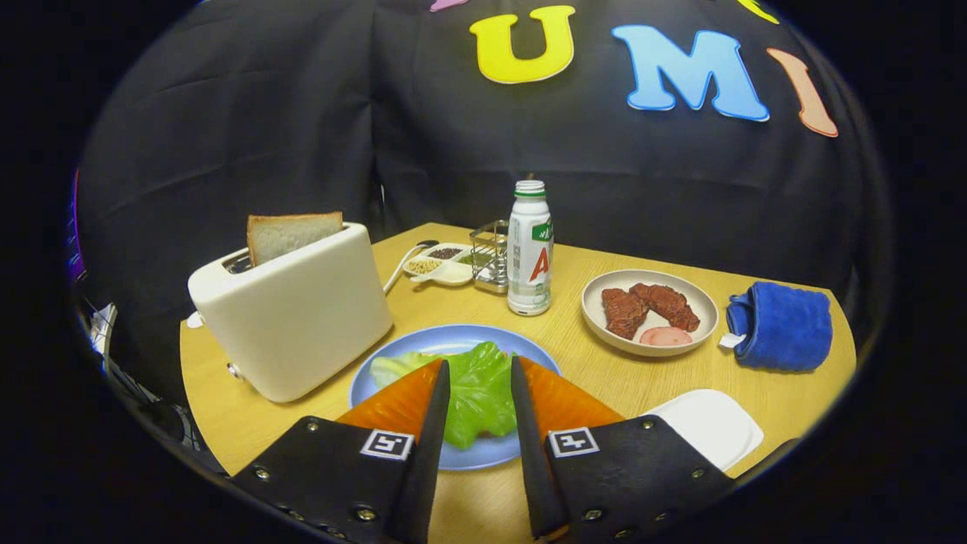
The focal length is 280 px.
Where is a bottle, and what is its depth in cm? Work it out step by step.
Pixel: (529, 248)
Edge pixels: (507, 247), (552, 249)
Apparent span = sqrt((552 - 507)^2 + (249 - 247)^2) = 45 px
True span ≈ 5.9 cm
Distance = focal length * true span / apparent span = 280 * 5.9 / 45 = 36.7 cm
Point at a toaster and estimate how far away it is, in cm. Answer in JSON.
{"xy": [295, 312], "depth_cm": 22.2}
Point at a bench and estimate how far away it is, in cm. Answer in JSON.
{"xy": [575, 343], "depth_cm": 32.4}
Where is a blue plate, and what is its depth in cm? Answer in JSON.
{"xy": [436, 339], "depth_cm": 31.4}
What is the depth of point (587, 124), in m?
0.56
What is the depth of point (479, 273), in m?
0.49
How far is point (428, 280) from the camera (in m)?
0.52
